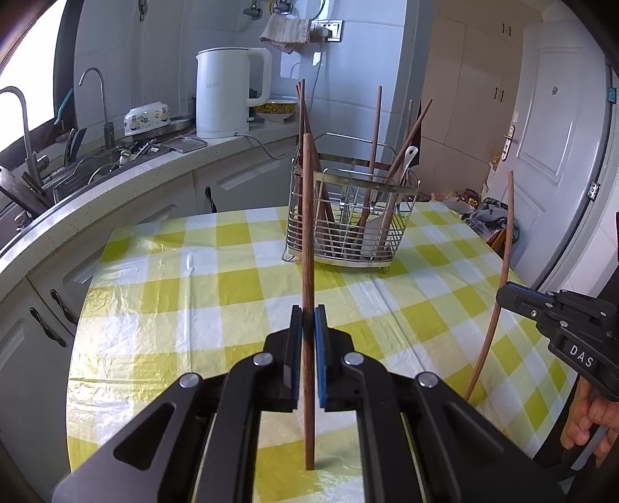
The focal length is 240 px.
Question: Give me the range from the camera to the surface at column 129, row 272. Measure in cm.
Answer: 29.3

Question: Roughly how far is the surface at column 163, row 272 from the surface at column 105, row 252 in the actual scene in cm?
Answer: 15.4

Question: The surface at column 200, row 84 is how far from the camera in cm?
Answer: 44.6

